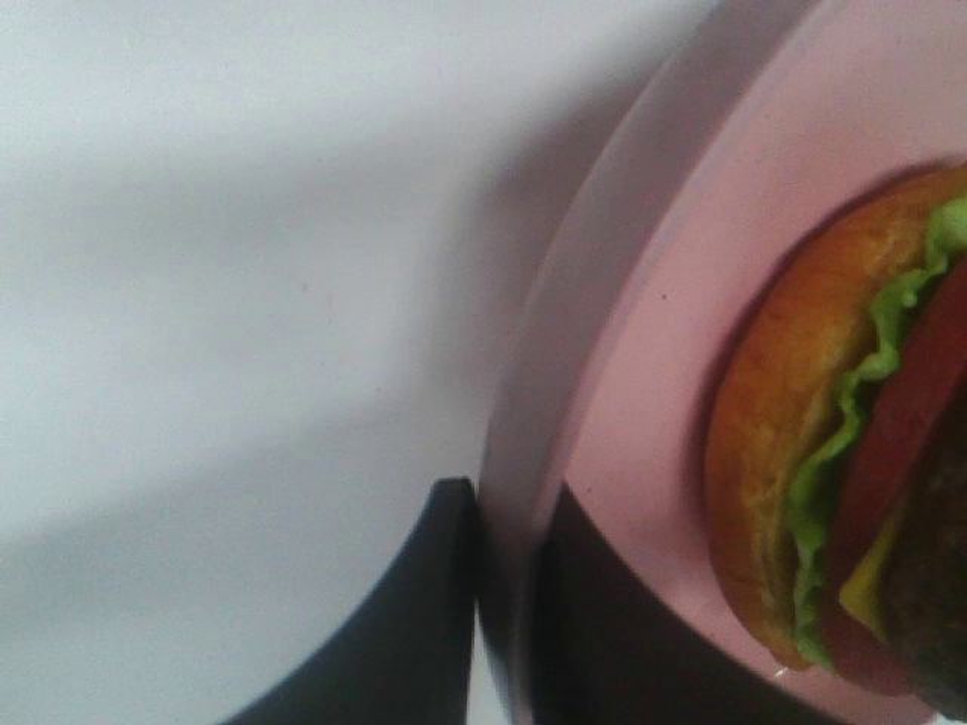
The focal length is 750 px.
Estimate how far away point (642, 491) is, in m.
0.126
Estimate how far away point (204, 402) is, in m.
0.151
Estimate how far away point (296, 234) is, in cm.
14.9
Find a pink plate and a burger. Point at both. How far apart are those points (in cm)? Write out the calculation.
Pink plate: pixel (793, 104), depth ≈ 10.7 cm
Burger: pixel (837, 441), depth ≈ 11.6 cm
Gap in the image plane ≈ 5.0 cm
Depth gap = 11.6 − 10.7 = 0.9 cm
Distance = √(gap in the image plane² + depth gap²) = √(5.0² + 0.9²) = 5.1 cm
